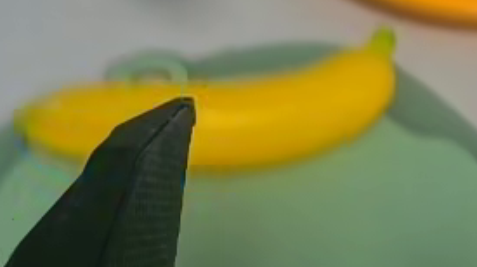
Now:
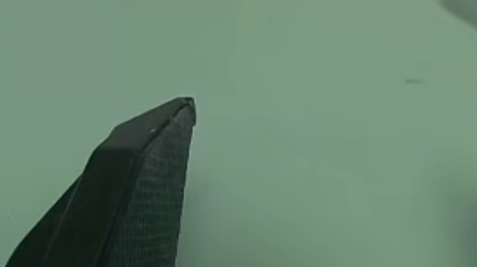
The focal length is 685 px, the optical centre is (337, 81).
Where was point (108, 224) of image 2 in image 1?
on the gripper
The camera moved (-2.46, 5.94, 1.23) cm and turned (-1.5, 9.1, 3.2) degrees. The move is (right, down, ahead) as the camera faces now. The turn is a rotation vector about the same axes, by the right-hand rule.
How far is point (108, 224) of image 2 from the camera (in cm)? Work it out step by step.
Same point in image 1: it moves with the camera, so can't triangulate
Estimated depth: about 8.8 cm
